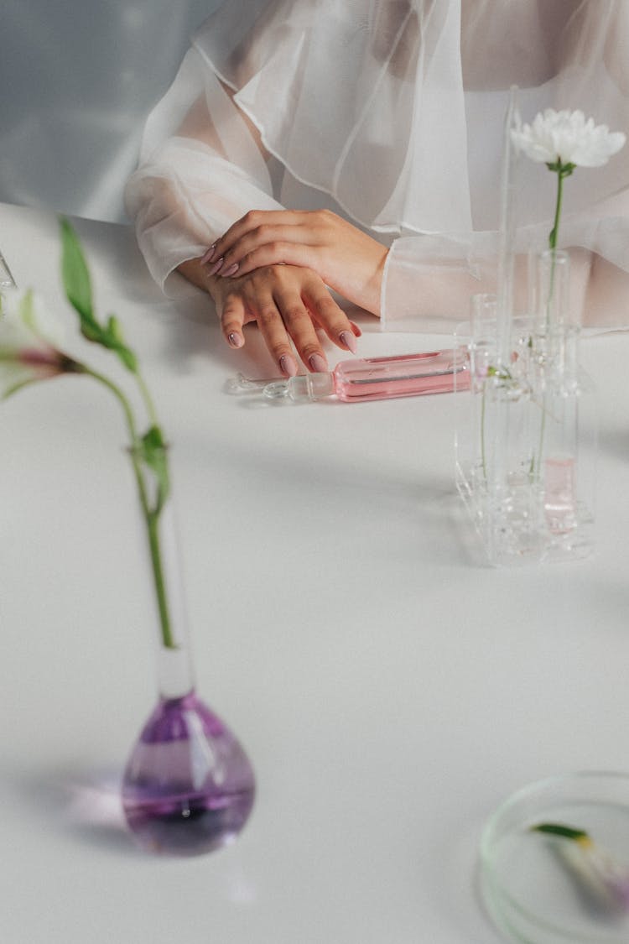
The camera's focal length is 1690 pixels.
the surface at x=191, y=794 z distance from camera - 87 centimetres.
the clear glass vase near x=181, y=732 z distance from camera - 87 centimetres.
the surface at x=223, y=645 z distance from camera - 101 centimetres.
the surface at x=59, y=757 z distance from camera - 94 centimetres.
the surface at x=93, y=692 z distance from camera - 98 centimetres.
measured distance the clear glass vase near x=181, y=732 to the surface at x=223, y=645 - 14 centimetres.
